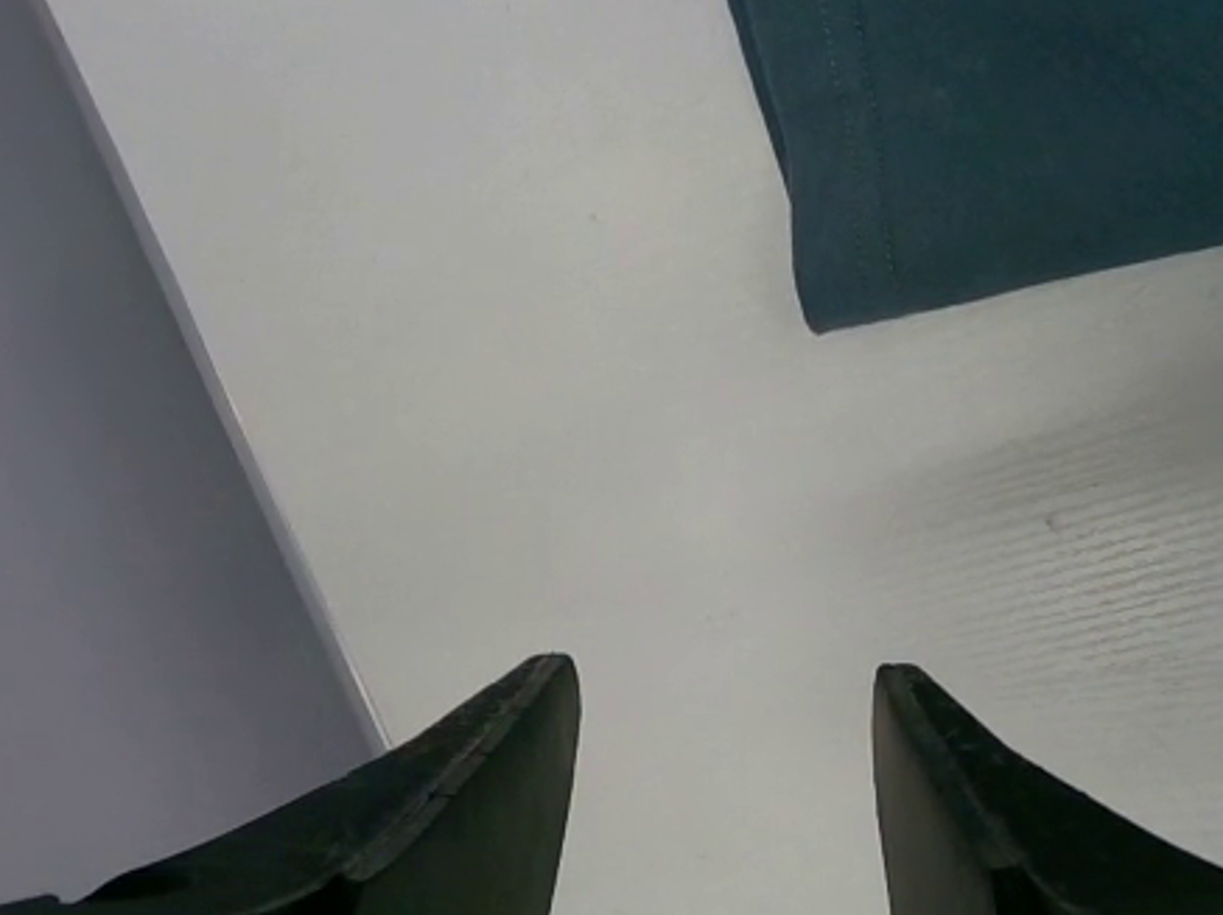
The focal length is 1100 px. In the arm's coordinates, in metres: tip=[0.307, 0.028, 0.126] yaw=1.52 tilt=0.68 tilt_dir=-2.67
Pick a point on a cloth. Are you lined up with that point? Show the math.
Cloth: at (1034, 74)
Going straight down, the gripper lands at: (927, 491)
Offset right in the image ≈ 0.020 m
Offset up in the image ≈ 0.085 m
Image right, in the arm's axes = (cos(yaw), sin(yaw)) = (cos(1.52), sin(1.52)) = (0.051, 0.999)
Image up, in the arm's axes = (-sin(yaw), cos(yaw)) = (-0.999, 0.051)
Move = offset right × image right + offset up × image up = 0.020 × (0.051, 0.999) + 0.085 × (-0.999, 0.051) = (-0.084, 0.024) m
Goal = tip + move = (0.307, 0.028) + (-0.084, 0.024) = (0.223, 0.052) m
Distance to move = √((-0.084)² + 0.024²) = 0.087 m
Lined up (within 0.02 m)? 0.087 ≥ 0.02, so no
